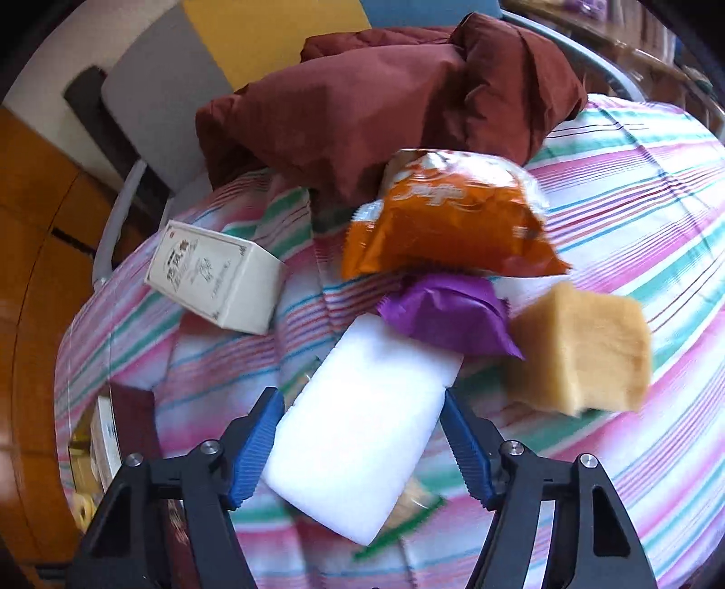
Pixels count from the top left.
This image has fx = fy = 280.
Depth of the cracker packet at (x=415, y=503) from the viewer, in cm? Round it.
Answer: 12 cm
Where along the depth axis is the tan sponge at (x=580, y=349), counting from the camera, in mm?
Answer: 89 mm
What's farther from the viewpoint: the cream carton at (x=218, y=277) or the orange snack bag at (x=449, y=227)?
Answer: the cream carton
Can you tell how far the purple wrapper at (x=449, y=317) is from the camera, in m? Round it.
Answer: 0.12 m
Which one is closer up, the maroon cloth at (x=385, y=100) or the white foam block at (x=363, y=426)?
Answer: the white foam block
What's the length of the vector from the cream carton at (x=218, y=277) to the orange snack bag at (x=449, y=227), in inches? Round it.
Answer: 5 in
